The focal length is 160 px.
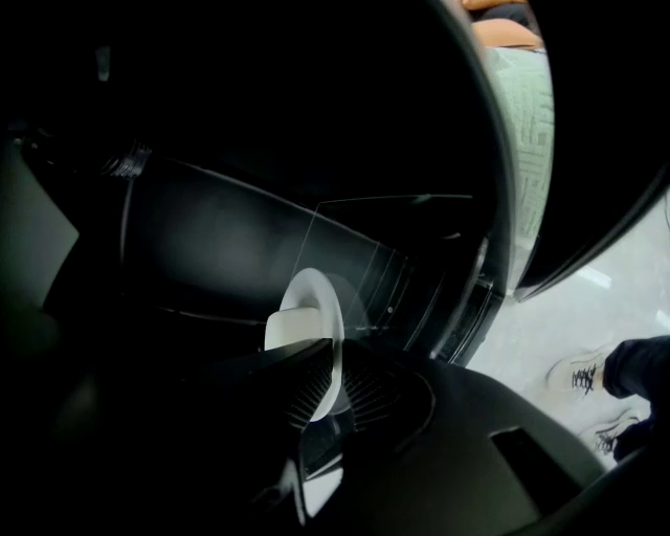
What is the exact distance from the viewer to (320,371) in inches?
3.50

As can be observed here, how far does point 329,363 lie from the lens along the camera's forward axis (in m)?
0.098

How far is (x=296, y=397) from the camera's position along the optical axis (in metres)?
0.068

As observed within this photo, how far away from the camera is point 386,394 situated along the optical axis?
62 millimetres

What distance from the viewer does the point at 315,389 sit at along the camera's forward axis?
8.4cm

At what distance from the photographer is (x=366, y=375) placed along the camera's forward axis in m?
0.077

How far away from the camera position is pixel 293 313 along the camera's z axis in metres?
0.136

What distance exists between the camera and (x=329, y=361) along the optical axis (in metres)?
0.098
